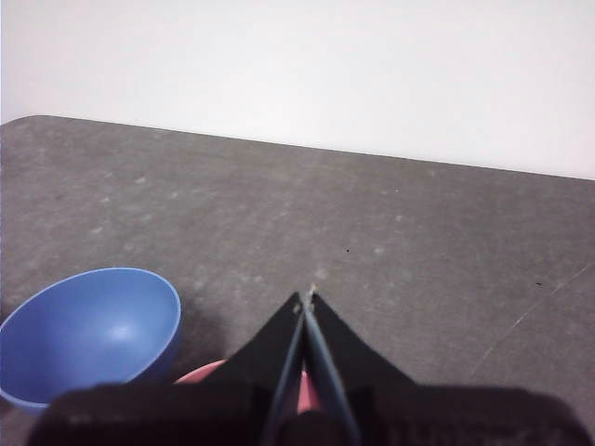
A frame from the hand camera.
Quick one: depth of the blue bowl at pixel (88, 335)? approx. 0.412 m
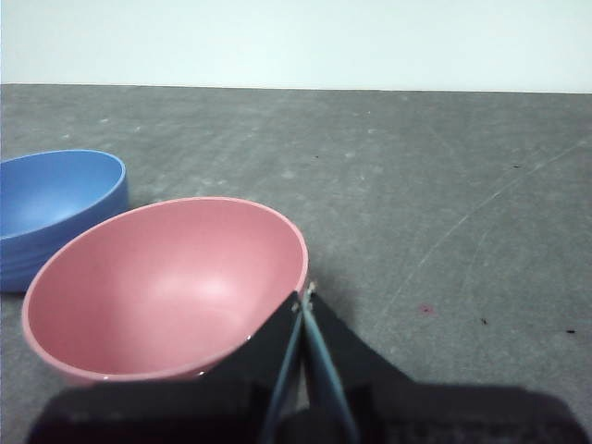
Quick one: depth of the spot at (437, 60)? approx. 0.713 m
